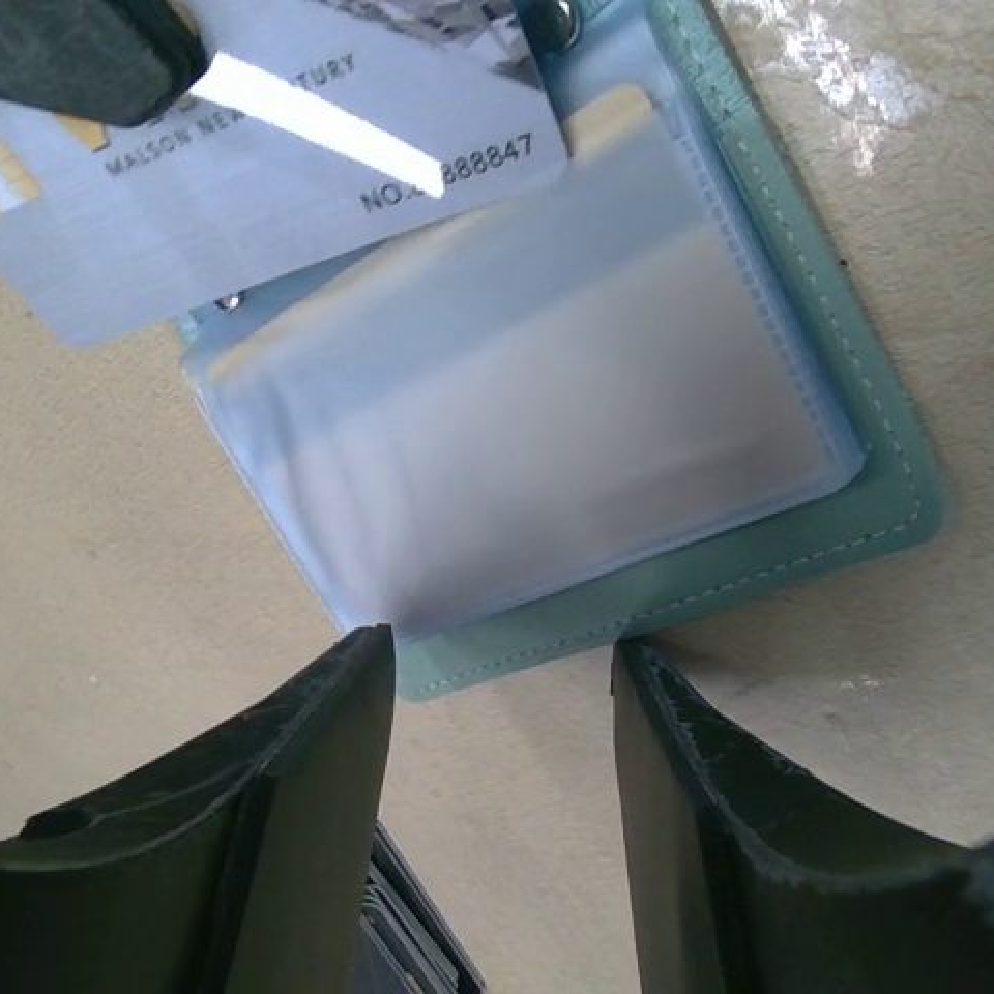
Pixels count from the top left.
the teal card holder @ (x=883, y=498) offset from gripper (L/R):
Right by 2 in
the silver credit card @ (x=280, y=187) lateral offset from jaws:
Left by 1 in
